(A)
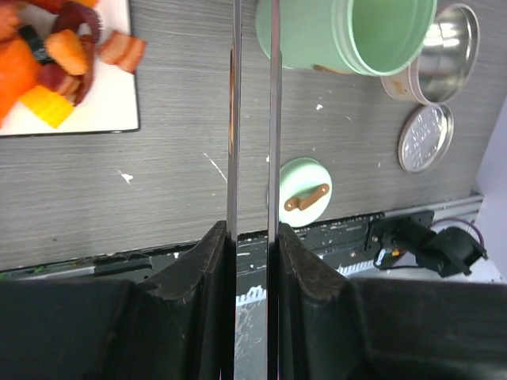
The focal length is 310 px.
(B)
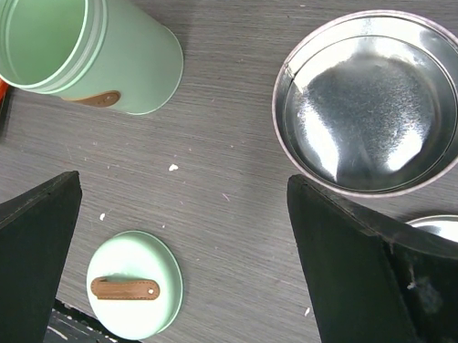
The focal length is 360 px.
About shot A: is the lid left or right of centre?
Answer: right
